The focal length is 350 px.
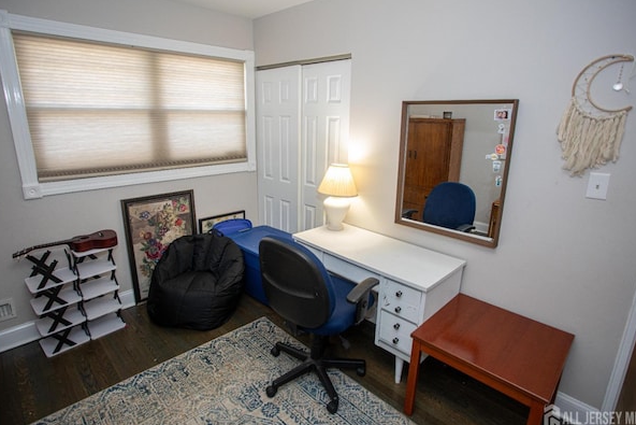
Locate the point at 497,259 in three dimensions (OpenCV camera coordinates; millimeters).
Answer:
(1066, 279, 2064)

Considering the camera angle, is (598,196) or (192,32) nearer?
(598,196)

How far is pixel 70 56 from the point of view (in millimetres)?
2336

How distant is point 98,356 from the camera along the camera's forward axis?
230cm

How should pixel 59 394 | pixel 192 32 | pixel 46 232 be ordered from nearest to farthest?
pixel 59 394, pixel 46 232, pixel 192 32

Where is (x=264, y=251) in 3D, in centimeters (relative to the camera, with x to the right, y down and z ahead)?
(-28, 20, 183)

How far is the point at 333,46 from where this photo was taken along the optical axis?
2632 millimetres

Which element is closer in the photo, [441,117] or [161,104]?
[441,117]

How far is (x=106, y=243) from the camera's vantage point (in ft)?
7.94

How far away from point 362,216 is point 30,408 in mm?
2370

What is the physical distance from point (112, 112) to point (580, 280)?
3.19m

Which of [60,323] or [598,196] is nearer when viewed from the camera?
[598,196]

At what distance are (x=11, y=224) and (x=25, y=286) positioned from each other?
45 cm

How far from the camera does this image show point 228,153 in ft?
10.9

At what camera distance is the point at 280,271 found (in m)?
1.79

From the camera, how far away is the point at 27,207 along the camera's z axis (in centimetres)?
230

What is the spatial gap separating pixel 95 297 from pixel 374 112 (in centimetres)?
242

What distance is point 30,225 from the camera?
2.34 meters

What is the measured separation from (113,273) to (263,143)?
1745 mm

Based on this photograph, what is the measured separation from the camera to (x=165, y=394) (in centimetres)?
201

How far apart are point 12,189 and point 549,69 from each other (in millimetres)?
3245

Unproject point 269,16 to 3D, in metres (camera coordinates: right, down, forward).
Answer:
(-0.44, -1.75, 3.05)

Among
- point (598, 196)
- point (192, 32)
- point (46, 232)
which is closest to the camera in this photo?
point (598, 196)
